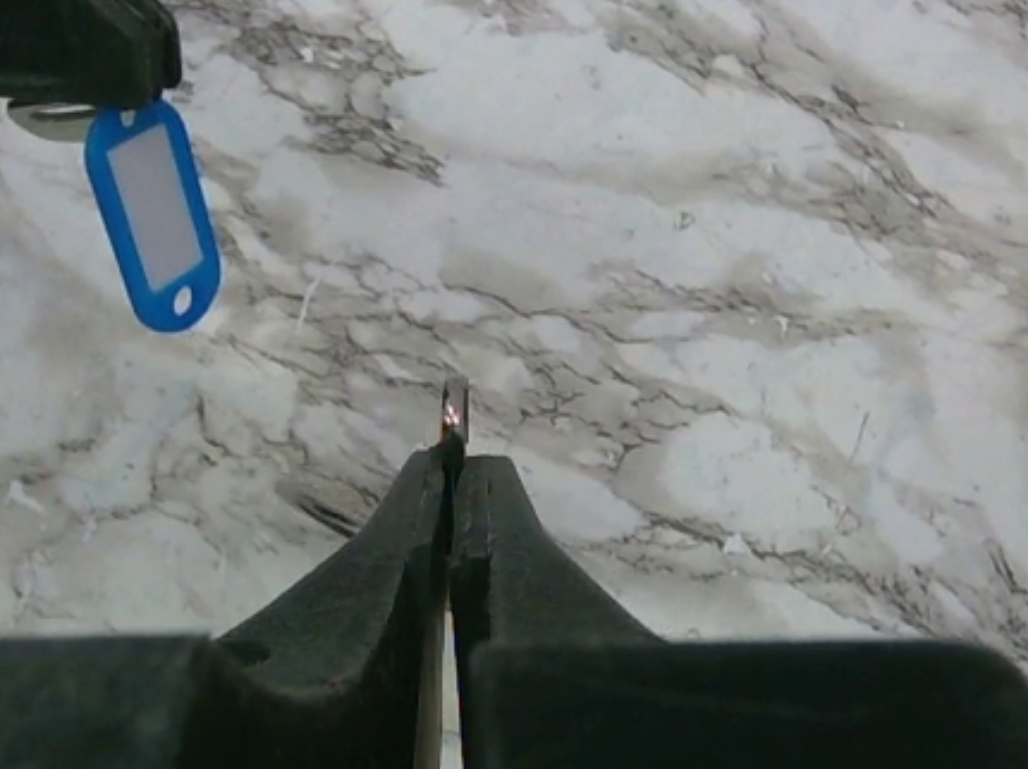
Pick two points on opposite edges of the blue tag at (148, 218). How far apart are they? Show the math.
Physical span ≈ 2.0 cm
Edge pixels: (107, 231), (204, 202)
Span in the image = √((204 - 107)² + (231 - 202)²) = 101 px
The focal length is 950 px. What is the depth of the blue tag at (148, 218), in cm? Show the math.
Distance from the camera = focal length × physical span / span in the image = 950 × 2.0 / 101 = 18.8 cm
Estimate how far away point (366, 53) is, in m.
0.421
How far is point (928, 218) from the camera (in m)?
0.386
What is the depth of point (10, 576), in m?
0.355
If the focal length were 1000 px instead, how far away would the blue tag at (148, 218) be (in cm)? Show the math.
Distance from the camera = focal length × physical span / span in the image = 1000 × 2.0 / 101 = 19.8 cm
